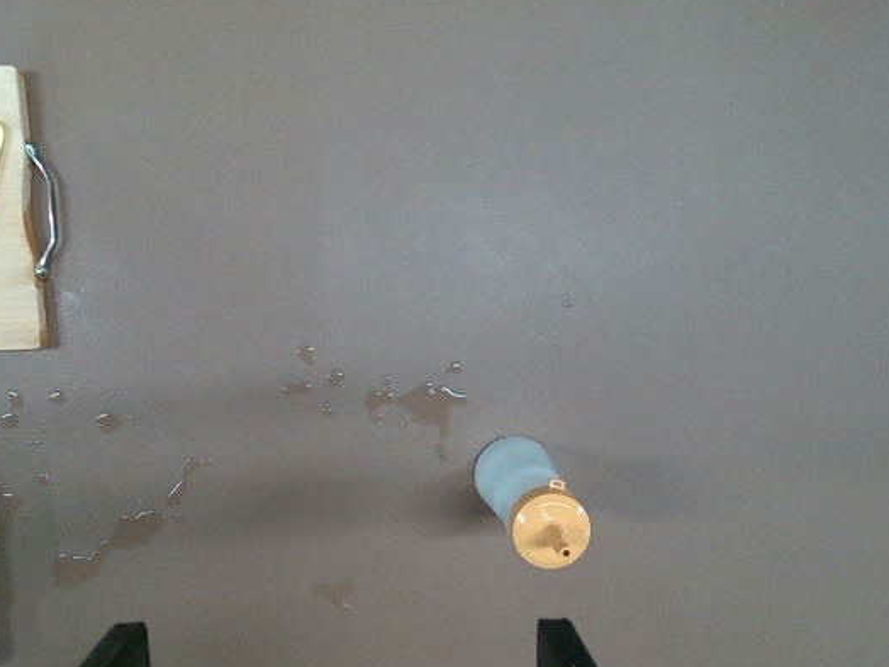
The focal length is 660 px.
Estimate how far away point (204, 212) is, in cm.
57.5
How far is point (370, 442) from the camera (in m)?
0.598
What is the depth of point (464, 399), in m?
0.592
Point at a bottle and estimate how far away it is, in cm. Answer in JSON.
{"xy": [518, 481], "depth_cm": 49.2}
